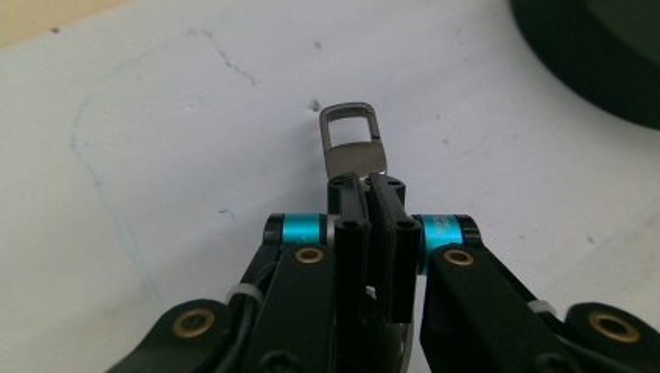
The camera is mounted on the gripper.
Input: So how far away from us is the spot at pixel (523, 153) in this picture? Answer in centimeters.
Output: ~14.8 cm
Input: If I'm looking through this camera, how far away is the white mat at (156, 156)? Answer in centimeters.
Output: ~13.6 cm
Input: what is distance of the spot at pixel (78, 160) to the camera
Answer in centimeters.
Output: ~13.3 cm
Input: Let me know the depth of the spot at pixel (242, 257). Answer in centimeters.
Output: ~12.6 cm
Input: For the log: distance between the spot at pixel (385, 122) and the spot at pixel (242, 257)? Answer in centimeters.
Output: ~8.2 cm
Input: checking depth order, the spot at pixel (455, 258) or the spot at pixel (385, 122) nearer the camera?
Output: the spot at pixel (455, 258)
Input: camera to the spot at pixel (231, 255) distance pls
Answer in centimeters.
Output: ~12.6 cm
